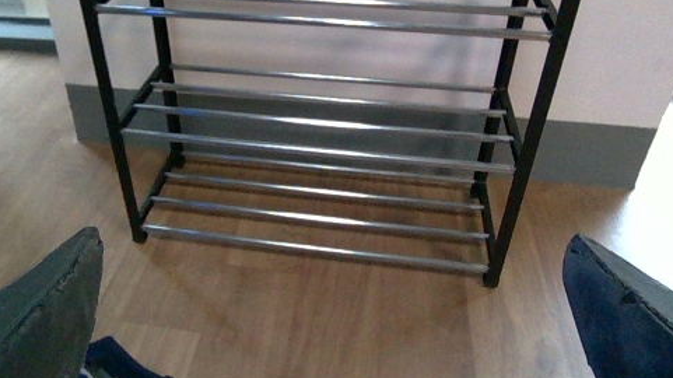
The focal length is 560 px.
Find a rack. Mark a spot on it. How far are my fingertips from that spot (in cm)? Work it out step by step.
Where the fingertips would meet: pixel (332, 248), depth ≈ 10.0 cm
Rack: pixel (214, 164), depth ≈ 95.2 cm
Ahead = object depth - fingertip depth = 95.2 - 10.0 = 85.2 cm
Right of the fingertips ≈ -13.4 cm
Down from the fingertips ≈ 4.9 cm
Distance = √(ahead² + right² + down²) = √(85.2² + (-13.4)² + 4.9²) = 86.4 cm
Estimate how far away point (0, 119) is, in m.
1.08
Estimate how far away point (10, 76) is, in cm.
123.4
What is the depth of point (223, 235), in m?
0.78
